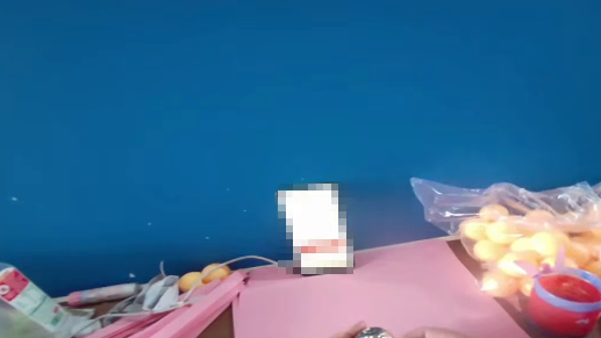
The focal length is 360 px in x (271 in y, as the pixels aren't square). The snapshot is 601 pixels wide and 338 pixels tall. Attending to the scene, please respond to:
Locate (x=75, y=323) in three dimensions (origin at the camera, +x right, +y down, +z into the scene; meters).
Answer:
(-0.282, 0.265, 0.489)

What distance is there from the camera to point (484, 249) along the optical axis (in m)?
0.435

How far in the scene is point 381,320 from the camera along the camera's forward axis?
1.260ft

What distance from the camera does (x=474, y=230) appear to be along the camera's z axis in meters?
0.448

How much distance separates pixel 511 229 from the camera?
0.417m

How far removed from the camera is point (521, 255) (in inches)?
15.21

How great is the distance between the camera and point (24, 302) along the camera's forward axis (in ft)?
1.460

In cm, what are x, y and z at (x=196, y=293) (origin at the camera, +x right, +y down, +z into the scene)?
(-13.1, 21.6, 47.7)

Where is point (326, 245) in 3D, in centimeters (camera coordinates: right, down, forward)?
(3.9, 14.6, 50.8)

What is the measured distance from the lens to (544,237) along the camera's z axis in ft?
1.236

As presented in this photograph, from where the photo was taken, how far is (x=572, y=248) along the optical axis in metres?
0.372

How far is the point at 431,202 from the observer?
47.8 centimetres
